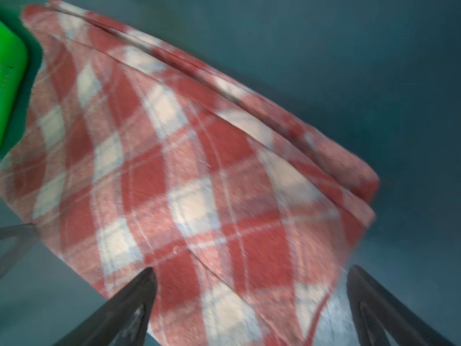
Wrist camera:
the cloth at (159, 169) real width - 219 mm
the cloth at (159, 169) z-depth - 179 mm
